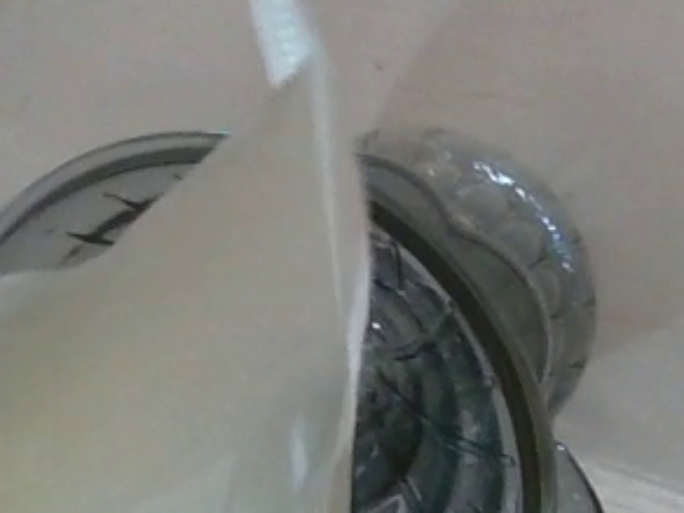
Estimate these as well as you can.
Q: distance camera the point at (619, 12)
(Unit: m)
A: approx. 0.278 m
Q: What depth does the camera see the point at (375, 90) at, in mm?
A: approx. 300 mm
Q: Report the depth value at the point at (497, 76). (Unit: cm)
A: approx. 28.9 cm
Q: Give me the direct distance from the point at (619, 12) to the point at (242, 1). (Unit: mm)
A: approx. 119 mm
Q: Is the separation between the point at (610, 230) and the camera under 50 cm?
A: yes
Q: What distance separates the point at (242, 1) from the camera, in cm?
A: approx. 30.8 cm
